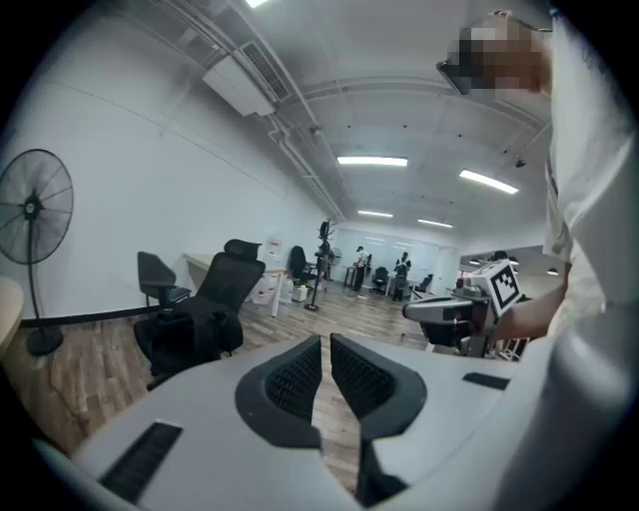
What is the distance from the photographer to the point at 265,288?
252.9 cm

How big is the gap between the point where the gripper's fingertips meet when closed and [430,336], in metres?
0.231

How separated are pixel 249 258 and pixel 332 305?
8.154 ft

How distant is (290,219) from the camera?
3.707 meters

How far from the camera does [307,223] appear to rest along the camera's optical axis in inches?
178.67

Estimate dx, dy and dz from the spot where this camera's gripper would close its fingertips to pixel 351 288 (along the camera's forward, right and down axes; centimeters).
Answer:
(517.3, 107.6, 109.8)

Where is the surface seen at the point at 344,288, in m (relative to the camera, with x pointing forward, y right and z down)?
(5.061, 0.795, 1.099)

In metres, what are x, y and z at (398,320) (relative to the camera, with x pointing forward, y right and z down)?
(2.800, 1.600, 1.331)

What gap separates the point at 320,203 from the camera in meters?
5.230

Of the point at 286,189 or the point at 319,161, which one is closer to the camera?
the point at 286,189

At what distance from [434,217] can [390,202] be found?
79.89 inches

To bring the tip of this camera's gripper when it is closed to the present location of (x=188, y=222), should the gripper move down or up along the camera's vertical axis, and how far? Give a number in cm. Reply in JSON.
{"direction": "up", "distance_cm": 50.5}

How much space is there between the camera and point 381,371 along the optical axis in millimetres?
60

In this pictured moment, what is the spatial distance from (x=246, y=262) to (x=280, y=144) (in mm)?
2239

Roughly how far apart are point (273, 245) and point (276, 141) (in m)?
1.960

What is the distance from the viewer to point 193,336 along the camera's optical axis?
426 mm

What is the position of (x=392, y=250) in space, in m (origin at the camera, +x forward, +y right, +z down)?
(5.666, 2.826, -0.275)

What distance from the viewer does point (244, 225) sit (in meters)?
2.456

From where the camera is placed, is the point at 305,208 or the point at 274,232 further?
the point at 305,208

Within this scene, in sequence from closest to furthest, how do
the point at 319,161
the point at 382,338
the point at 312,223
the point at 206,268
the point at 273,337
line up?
the point at 206,268 < the point at 273,337 < the point at 382,338 < the point at 319,161 < the point at 312,223

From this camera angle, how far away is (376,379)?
6.1cm

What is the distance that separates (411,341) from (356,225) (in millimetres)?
4900

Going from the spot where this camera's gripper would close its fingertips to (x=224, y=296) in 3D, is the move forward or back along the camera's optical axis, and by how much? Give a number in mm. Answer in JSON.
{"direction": "forward", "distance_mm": 849}

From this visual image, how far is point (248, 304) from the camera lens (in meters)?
2.342

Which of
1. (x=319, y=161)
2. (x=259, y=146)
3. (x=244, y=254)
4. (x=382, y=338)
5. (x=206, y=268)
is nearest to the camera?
(x=244, y=254)

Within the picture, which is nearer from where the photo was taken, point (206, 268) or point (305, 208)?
point (206, 268)

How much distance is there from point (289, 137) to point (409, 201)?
4.869 meters
